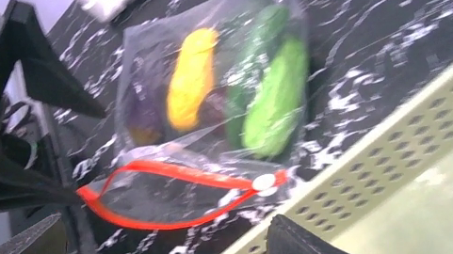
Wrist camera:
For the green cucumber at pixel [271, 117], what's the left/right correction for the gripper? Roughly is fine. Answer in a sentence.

That's 0.09 m to the right.

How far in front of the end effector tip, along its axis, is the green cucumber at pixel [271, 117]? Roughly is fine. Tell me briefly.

Approximately 0.18 m.

